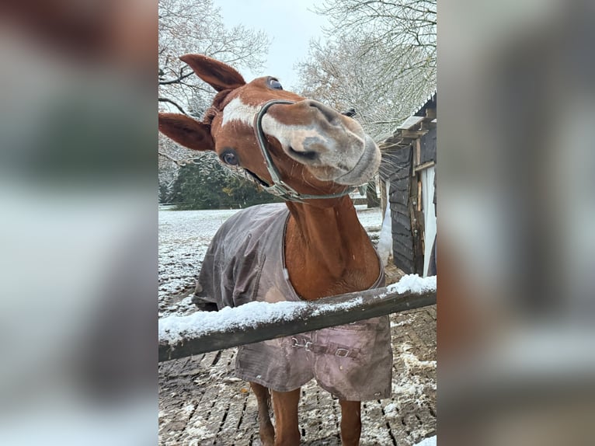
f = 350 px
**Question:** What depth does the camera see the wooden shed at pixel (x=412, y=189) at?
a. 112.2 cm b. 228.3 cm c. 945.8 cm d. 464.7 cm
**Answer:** d

